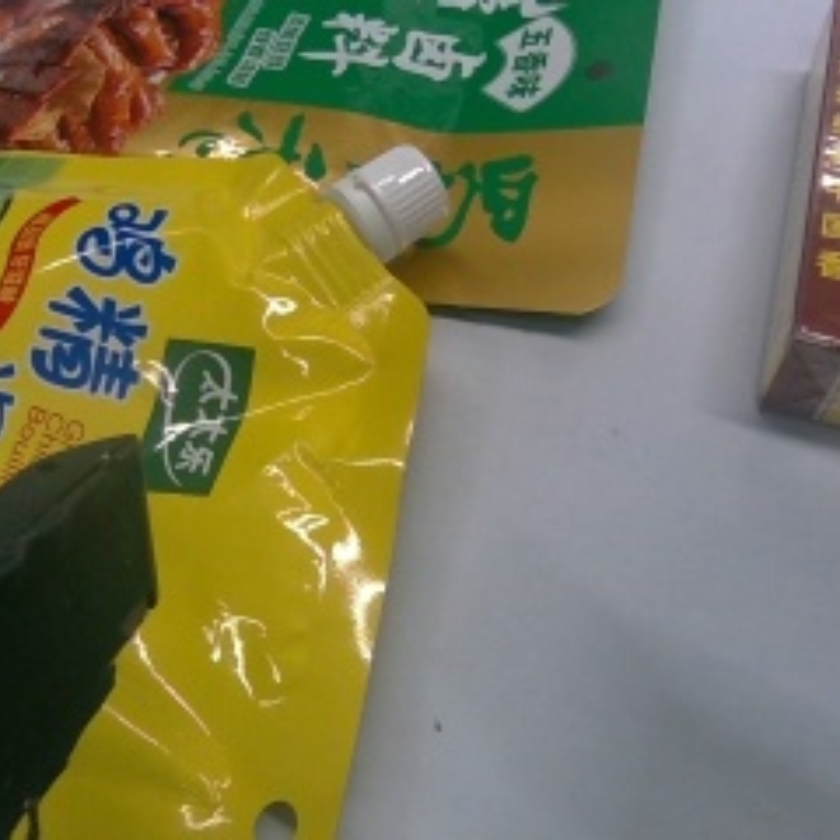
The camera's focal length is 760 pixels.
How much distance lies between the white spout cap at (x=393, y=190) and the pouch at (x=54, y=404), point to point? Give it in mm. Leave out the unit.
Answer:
83
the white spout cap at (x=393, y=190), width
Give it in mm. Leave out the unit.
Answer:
22
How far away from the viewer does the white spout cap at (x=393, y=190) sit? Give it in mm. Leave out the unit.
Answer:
166
